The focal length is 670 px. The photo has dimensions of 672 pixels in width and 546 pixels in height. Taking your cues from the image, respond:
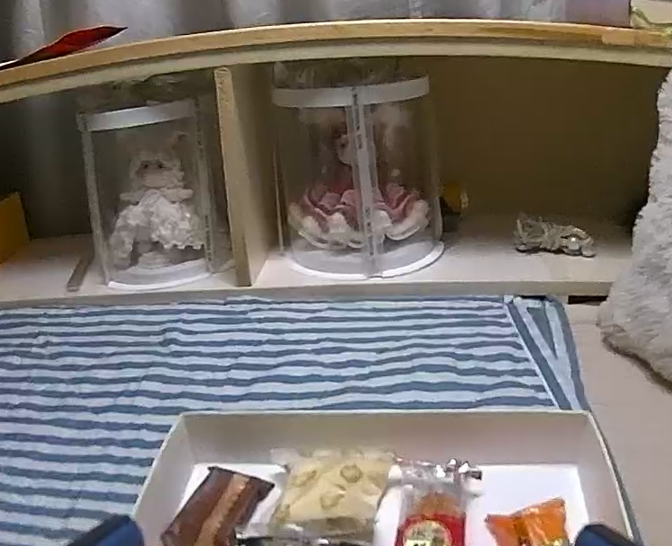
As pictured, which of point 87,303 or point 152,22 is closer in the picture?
point 87,303

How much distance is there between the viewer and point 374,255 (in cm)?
75.9

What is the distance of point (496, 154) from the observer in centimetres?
93.3

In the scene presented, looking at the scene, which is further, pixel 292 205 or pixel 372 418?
pixel 292 205

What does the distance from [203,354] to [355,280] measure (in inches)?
7.81

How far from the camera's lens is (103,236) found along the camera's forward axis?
2.598ft

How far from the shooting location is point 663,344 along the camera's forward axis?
1.882 ft

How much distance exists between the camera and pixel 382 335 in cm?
66.4

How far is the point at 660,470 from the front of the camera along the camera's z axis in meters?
0.489

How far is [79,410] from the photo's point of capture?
0.578 m

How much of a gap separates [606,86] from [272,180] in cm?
49.2

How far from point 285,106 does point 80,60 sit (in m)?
0.234

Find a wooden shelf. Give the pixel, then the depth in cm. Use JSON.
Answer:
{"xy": [271, 41], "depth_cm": 64.7}

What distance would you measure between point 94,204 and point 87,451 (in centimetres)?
33.9

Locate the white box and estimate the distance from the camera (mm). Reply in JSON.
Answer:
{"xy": [609, 471], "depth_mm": 411}

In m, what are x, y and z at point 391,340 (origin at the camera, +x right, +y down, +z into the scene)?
(0.055, 0.066, 0.653)

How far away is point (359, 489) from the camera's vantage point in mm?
455

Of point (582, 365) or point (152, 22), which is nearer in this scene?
point (582, 365)

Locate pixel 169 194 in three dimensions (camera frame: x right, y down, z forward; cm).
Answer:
(-19.9, -9.7, 78.4)
